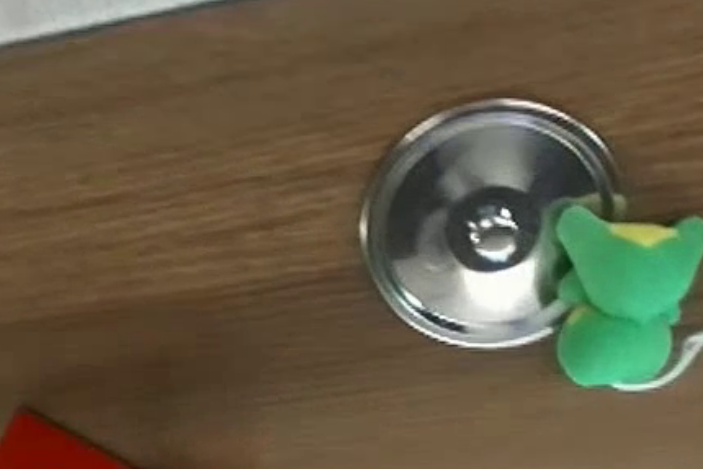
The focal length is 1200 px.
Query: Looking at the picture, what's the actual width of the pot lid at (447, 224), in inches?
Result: 3.1 inches
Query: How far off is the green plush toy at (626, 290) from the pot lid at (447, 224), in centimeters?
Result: 7.3 centimeters
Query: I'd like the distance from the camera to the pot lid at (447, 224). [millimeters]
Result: 465 millimeters
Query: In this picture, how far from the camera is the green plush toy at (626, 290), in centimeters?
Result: 43.8 centimeters
